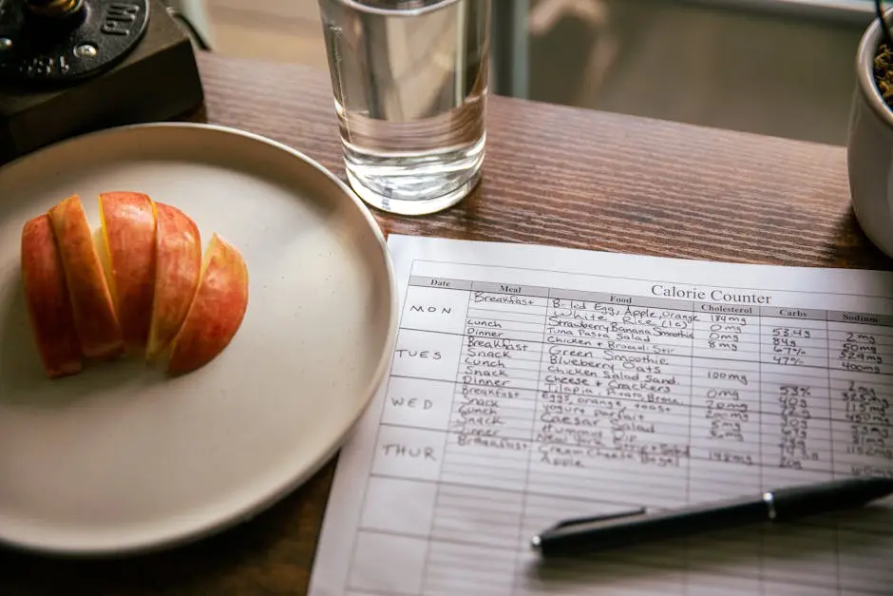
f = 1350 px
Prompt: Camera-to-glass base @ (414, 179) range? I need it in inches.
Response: approximately 25 in

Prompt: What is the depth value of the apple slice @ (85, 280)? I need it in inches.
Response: approximately 22 in

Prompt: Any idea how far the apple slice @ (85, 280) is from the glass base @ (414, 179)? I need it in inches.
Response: approximately 6 in

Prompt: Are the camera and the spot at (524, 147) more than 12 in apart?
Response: yes

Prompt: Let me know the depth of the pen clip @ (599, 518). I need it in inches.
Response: approximately 21 in

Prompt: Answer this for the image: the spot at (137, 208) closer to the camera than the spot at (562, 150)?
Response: yes

